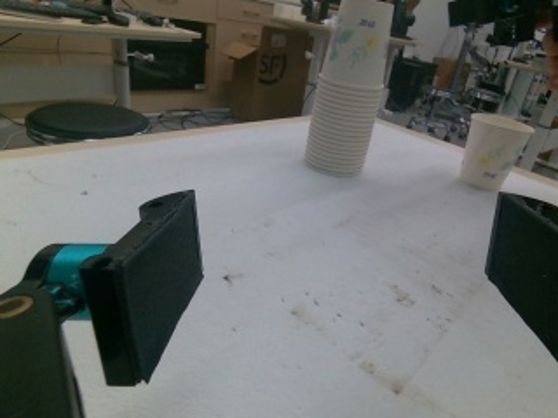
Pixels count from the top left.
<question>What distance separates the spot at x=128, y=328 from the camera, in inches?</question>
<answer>3in from the camera.</answer>
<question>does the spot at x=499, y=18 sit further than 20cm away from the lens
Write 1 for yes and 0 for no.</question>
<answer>1</answer>
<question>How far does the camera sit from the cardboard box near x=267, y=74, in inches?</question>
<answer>I'd estimate 104in.</answer>
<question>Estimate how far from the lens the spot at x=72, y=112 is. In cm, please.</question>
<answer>About 117cm from the camera.</answer>
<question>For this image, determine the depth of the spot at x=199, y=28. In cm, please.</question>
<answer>272cm.</answer>
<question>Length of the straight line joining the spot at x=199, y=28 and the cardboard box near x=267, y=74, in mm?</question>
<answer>They're about 597mm apart.</answer>
